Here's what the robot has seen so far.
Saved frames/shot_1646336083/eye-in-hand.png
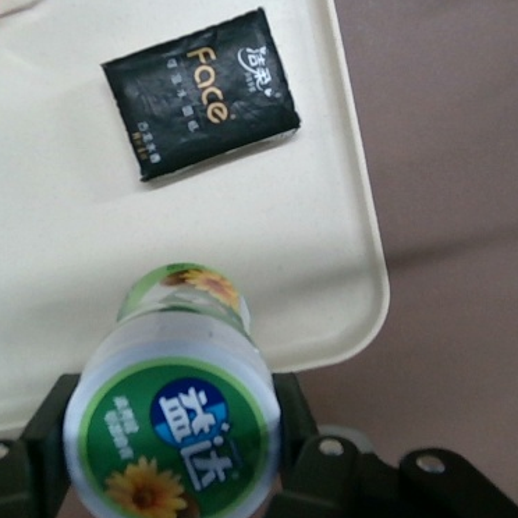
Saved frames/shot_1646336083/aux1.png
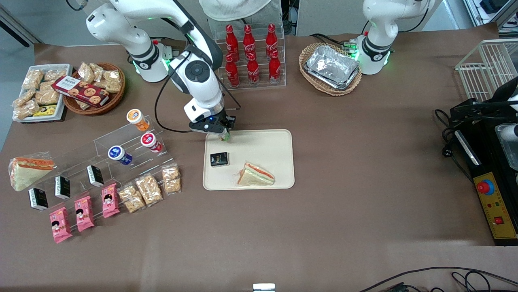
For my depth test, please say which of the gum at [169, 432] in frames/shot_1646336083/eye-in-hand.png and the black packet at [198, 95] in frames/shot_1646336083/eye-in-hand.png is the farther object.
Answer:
black packet
